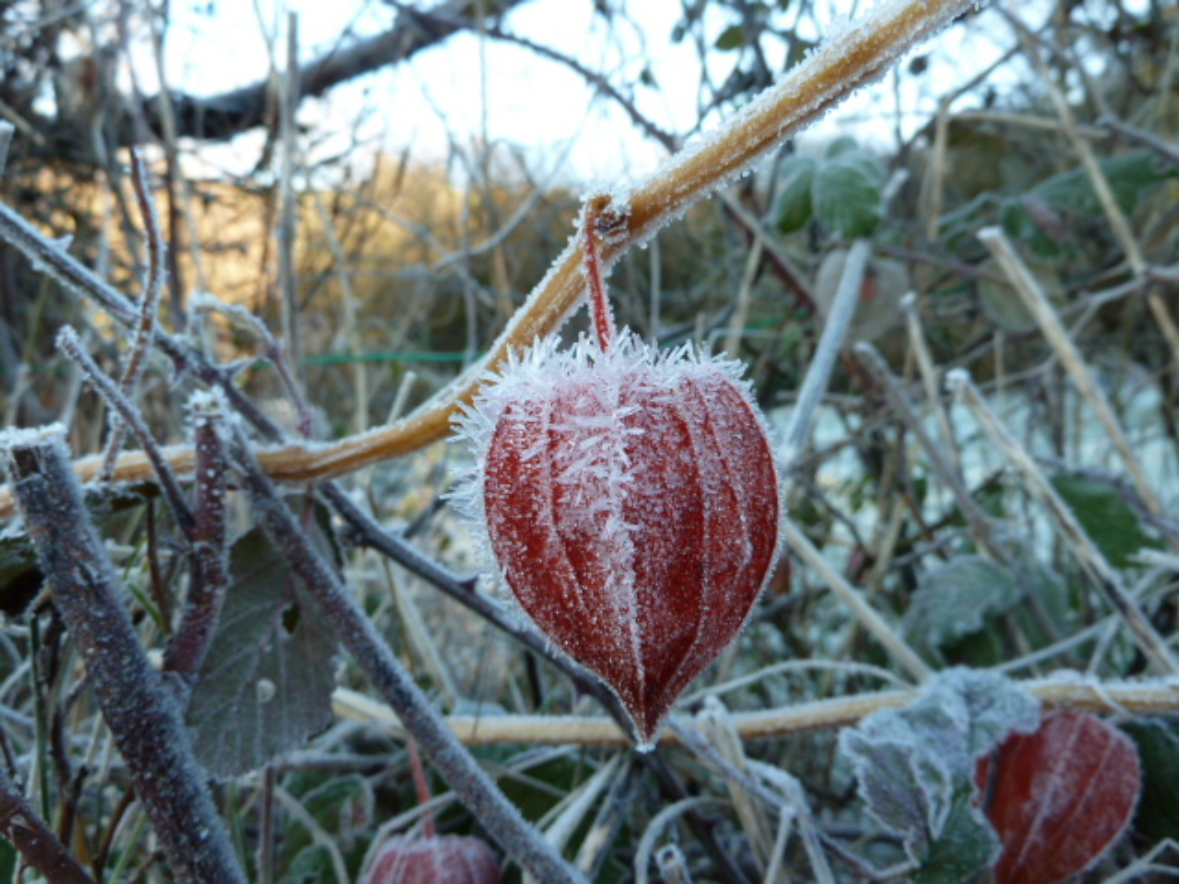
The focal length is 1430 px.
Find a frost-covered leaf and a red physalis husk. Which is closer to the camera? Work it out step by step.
Frost-covered leaf: pixel (262, 667), depth: about 26.4 cm
Red physalis husk: pixel (625, 507), depth: about 19.8 cm
Comparison: 19.8 < 26.4
Closer to the camera: red physalis husk
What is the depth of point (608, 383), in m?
0.20
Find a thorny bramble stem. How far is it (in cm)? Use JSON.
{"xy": [466, 597], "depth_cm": 28.4}
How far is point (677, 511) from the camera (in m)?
0.20
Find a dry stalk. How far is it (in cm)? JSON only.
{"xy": [1067, 356], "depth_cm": 37.5}
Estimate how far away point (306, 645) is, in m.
0.27
